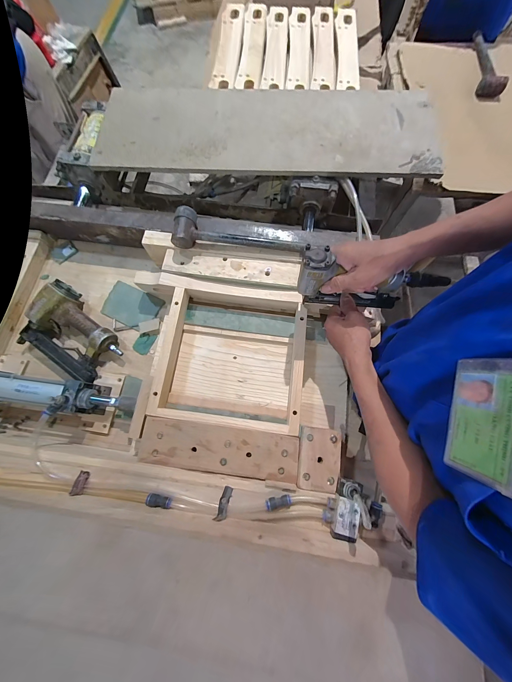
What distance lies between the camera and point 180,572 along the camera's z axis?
1.055ft

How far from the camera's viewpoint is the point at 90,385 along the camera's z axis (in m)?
0.506

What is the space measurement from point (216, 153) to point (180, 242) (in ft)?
0.851

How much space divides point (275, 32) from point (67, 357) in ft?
3.927

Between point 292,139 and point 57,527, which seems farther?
point 292,139

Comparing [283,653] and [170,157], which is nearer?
[283,653]

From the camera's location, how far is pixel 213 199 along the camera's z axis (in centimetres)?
71.2

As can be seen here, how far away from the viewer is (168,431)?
17.74 inches

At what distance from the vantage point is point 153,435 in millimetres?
447

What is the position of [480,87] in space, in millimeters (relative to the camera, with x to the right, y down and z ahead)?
(717, -811, 783)

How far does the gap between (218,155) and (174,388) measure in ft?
1.831

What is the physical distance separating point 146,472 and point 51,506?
12.7 cm

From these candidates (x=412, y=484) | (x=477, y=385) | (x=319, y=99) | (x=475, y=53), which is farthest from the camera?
(x=475, y=53)

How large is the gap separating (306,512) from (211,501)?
156mm

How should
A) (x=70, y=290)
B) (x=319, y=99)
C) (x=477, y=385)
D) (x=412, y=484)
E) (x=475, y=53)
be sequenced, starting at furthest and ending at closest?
(x=475, y=53), (x=319, y=99), (x=70, y=290), (x=412, y=484), (x=477, y=385)

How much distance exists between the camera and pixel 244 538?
0.349 m

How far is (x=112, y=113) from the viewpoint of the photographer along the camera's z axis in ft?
2.105

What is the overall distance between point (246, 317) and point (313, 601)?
18.58 inches

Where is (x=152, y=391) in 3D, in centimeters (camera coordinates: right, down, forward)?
(-20.0, 9.7, 47.3)

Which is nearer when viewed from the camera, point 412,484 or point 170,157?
point 412,484

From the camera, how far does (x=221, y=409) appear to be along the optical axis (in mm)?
508

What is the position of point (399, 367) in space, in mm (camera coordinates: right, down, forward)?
(197, 37, 335)

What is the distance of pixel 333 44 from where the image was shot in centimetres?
79.8
